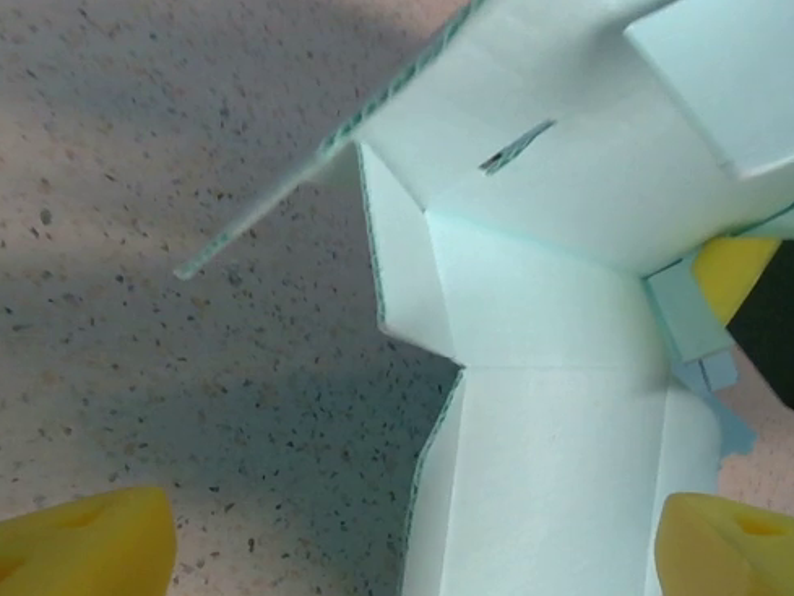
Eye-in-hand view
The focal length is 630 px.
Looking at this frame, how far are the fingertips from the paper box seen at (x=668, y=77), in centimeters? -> The paper box seen at (x=668, y=77) is 8.1 cm away.
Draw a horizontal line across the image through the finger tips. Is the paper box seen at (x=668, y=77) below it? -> No.
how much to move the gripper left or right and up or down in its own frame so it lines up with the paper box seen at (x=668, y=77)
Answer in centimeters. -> The alignment correction needed for the paper box seen at (x=668, y=77) in the gripper's frame is 4.1 cm to the right and 5.7 cm up.
